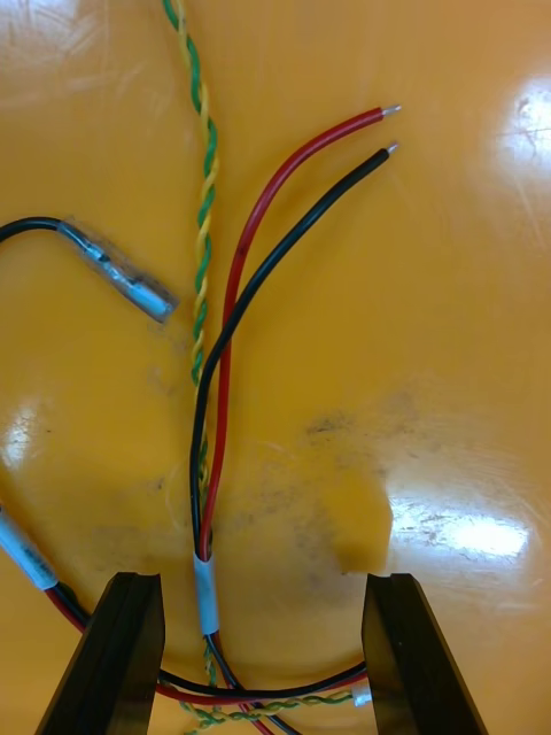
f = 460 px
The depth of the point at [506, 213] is 3.0 in.
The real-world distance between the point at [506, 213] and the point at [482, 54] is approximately 0.9 in.
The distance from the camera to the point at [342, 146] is 2.8 in.
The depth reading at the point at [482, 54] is 2.6 in.
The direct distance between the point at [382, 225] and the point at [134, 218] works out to 1.6 in.
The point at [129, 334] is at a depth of 3.3 in.
